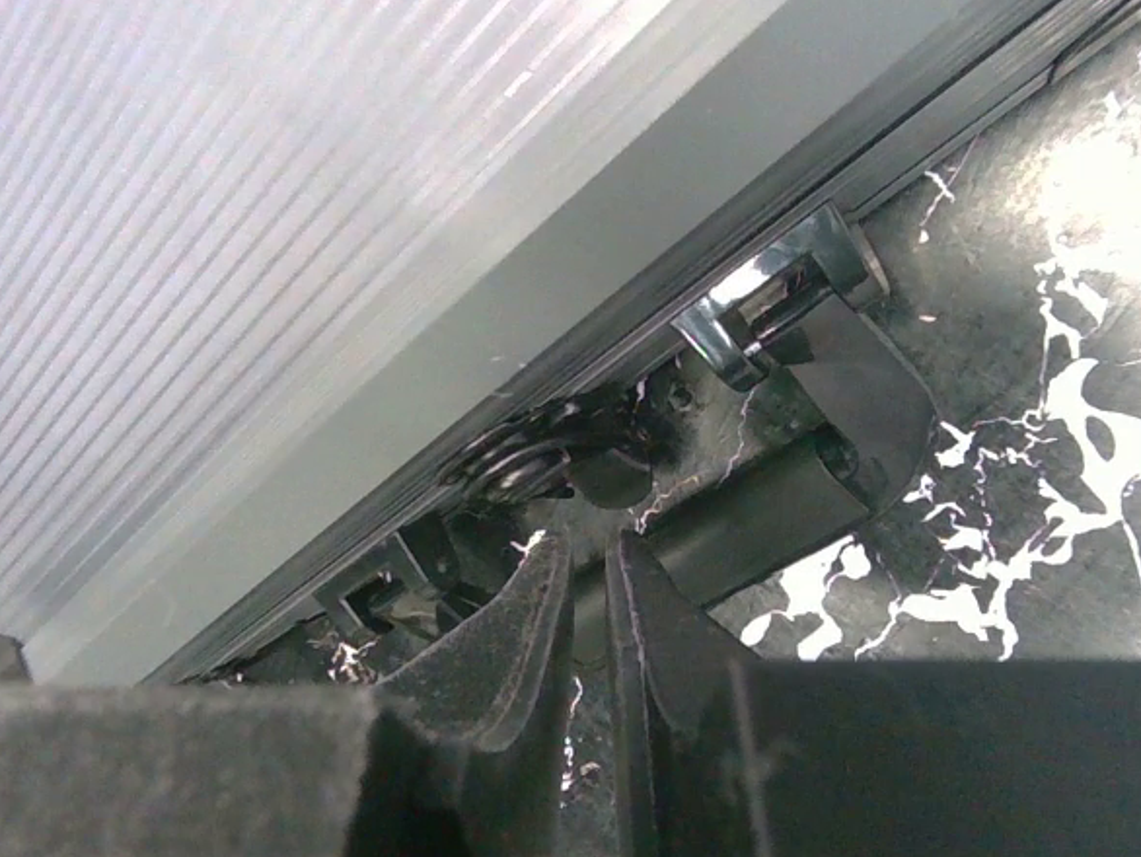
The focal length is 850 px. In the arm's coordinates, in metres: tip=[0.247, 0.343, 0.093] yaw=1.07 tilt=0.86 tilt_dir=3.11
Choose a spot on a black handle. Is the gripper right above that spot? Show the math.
Black handle: at (746, 519)
Going straight down, the gripper lands at: (706, 487)
Offset right in the picture ≈ 0.011 m
Offset up in the picture ≈ -0.005 m
Picture right, in the arm's axes = (cos(yaw), sin(yaw)) = (cos(1.07), sin(1.07)) = (0.480, 0.877)
Picture up, in the arm's axes = (-sin(yaw), cos(yaw)) = (-0.877, 0.480)
Move = offset right * picture right + offset up * picture up = 0.011 * (0.480, 0.877) + (-0.005) * (-0.877, 0.480) = (0.010, 0.007) m
Goal = tip + move = (0.247, 0.343) + (0.010, 0.007) = (0.257, 0.350) m
Distance to move = sqrt(0.010^2 + 0.007^2) = 0.012 m
Lined up (within 0.02 m)? 0.012 < 0.02, so yes
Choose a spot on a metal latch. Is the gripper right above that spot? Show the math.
Metal latch: at (770, 304)
Going straight down, the gripper lands at: (706, 487)
Offset right in the picture ≈ 0.023 m
Offset up in the picture ≈ 0.042 m
Picture right, in the arm's axes = (cos(yaw), sin(yaw)) = (cos(1.07), sin(1.07)) = (0.480, 0.877)
Picture up, in the arm's axes = (-sin(yaw), cos(yaw)) = (-0.877, 0.480)
Move = offset right * picture right + offset up * picture up = 0.023 * (0.480, 0.877) + 0.042 * (-0.877, 0.480) = (-0.026, 0.040) m
Goal = tip + move = (0.247, 0.343) + (-0.026, 0.040) = (0.221, 0.383) m
Distance to move = sqrt((-0.026)^2 + 0.040^2) = 0.048 m
Lined up (within 0.02 m)? 0.048 >= 0.02, so no
